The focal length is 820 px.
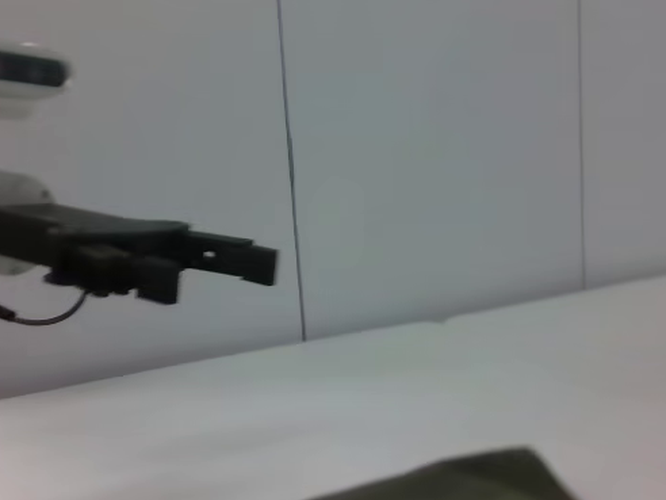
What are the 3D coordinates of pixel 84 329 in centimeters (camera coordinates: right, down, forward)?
(-25.3, 8.1, 83.3)

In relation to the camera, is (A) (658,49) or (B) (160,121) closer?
(B) (160,121)

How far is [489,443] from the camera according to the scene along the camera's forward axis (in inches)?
23.93

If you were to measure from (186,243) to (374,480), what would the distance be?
8.13 inches

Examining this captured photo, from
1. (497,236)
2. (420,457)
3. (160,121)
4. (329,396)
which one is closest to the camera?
(420,457)

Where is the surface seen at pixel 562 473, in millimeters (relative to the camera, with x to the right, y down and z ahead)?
(150, 147, 553)

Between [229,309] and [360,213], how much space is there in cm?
18.6

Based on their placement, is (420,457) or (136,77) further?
(136,77)

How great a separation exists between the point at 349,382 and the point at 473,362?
12.6 centimetres

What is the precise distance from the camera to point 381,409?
0.690 metres

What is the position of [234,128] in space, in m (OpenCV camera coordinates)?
(-0.105, -0.130, 0.869)

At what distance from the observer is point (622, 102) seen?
1.053 metres

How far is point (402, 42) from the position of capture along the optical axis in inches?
36.43

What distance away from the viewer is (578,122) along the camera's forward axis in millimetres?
1035

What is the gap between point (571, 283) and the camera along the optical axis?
3.507 ft

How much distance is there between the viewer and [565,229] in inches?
41.45

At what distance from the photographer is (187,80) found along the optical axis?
2.762 feet

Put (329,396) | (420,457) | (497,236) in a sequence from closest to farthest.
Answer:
(420,457) < (329,396) < (497,236)

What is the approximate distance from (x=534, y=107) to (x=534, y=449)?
53.0 cm

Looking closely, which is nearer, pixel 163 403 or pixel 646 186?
pixel 163 403

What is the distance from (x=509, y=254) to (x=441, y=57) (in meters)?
0.257

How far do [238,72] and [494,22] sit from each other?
12.49 inches

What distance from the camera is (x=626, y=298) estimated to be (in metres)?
0.996
